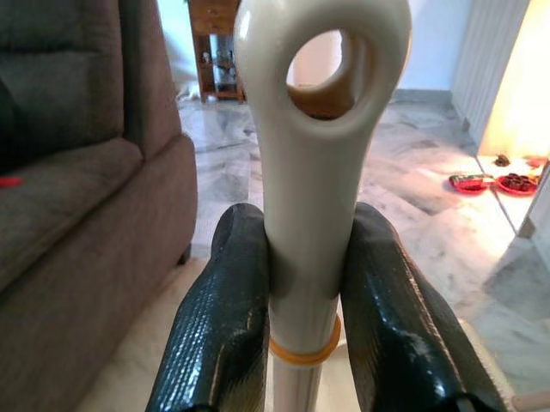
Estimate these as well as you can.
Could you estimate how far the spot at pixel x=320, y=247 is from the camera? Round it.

around 8 cm

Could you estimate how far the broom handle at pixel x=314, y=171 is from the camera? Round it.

around 6 cm

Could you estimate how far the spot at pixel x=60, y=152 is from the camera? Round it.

around 79 cm

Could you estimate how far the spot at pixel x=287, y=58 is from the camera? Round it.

around 6 cm

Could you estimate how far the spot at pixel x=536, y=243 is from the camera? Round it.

around 116 cm

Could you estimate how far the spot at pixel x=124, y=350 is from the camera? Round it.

around 92 cm

